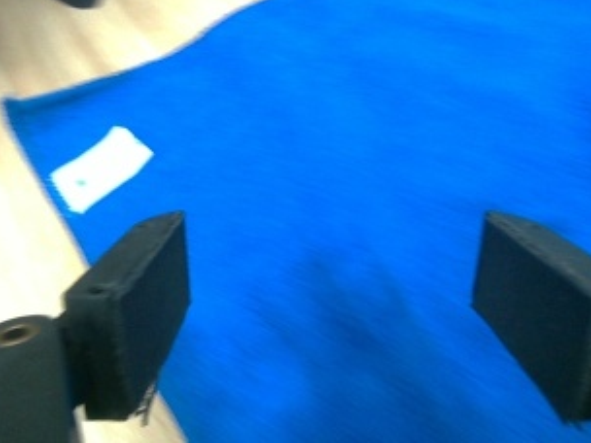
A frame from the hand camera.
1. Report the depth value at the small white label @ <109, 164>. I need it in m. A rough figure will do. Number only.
0.17
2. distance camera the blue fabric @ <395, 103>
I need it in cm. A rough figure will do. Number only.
18
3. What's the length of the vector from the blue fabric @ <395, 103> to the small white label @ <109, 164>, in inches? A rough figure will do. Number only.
5
